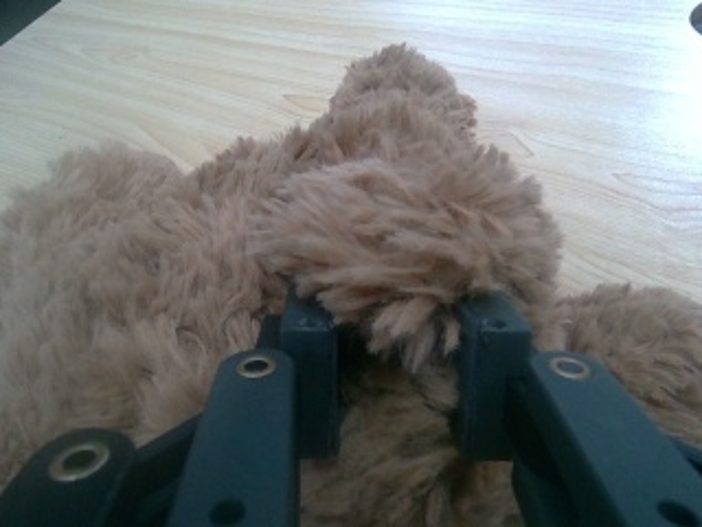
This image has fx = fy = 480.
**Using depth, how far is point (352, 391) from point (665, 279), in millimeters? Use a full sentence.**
Measured point to point, point (352, 391) and point (665, 279) are 158 millimeters apart.

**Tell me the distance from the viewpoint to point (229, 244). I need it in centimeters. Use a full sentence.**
Measured from the camera, point (229, 244) is 11.4 centimeters away.

